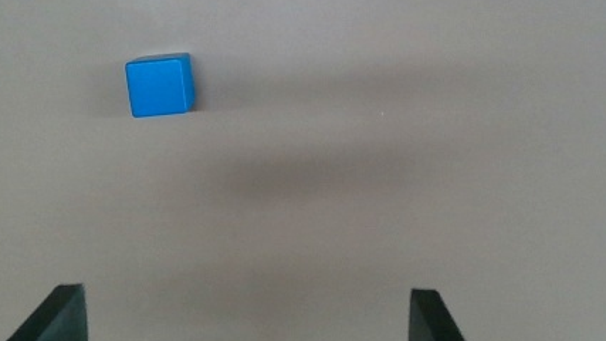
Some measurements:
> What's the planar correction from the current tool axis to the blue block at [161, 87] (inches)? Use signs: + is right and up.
(-3.9, 1.3)
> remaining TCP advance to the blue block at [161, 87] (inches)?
12.9
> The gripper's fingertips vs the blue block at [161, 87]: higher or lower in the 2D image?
lower
